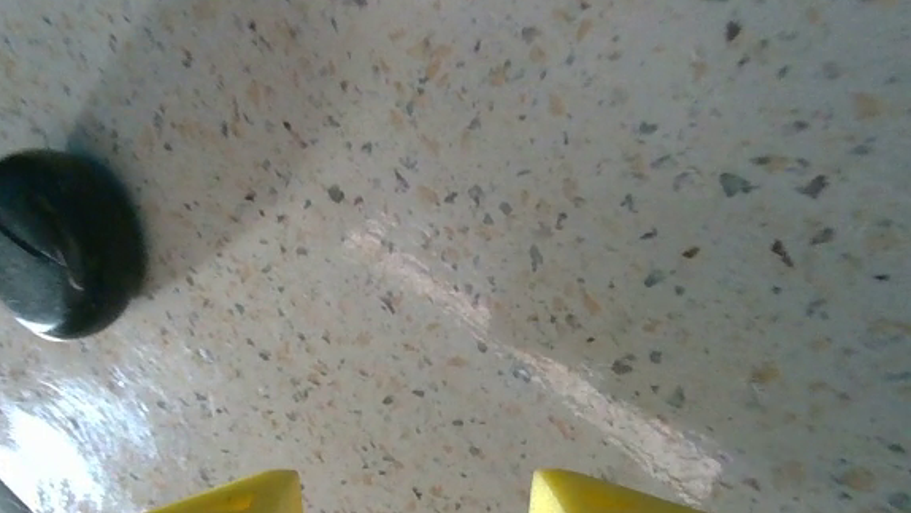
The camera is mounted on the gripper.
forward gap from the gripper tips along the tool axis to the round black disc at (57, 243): 0.065 metres
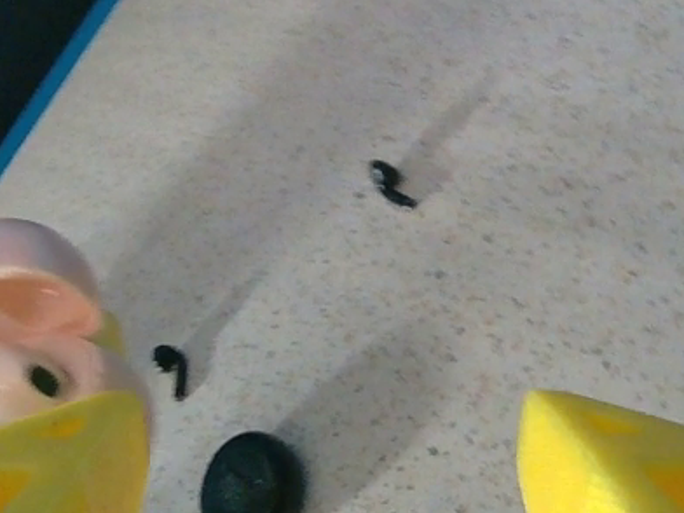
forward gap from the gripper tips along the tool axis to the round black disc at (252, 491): 0.126 metres
